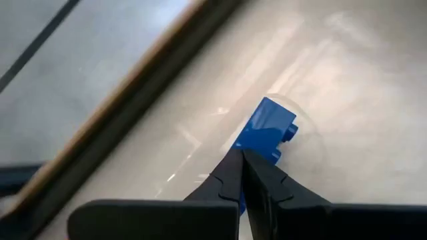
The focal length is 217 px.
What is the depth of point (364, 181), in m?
0.127
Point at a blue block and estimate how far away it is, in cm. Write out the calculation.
Pixel: (267, 126)
Edge pixels: (248, 121), (281, 142)
Apparent span = √((281 − 248)² + (142 − 121)²) = 39 px
Physical span ≈ 1.9 cm
Depth = focal length × physical span / apparent span = 217 × 1.9 / 39 = 10.6 cm
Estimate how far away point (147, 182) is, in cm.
14.7
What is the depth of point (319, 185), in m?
0.130
